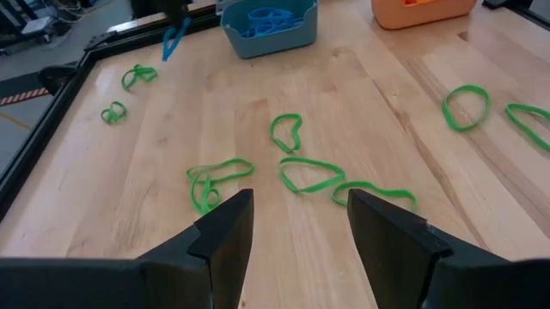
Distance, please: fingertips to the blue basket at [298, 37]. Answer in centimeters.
About 38.4 centimeters.
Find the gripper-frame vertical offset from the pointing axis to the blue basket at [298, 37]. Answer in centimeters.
Up by 8.4 centimeters.
